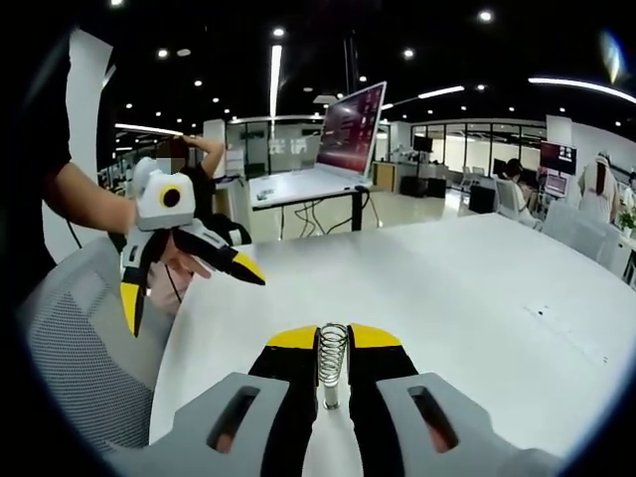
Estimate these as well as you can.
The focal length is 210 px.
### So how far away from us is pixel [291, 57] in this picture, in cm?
Roughly 261.7 centimetres from the viewpoint.

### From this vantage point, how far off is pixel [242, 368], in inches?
The depth is 7.8 inches.

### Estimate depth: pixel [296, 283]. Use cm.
Somewhere near 36.8 centimetres.

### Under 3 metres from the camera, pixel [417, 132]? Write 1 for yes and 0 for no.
0

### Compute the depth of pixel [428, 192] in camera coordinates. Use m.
The depth is 4.609 metres.

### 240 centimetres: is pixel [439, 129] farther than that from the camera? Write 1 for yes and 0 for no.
1

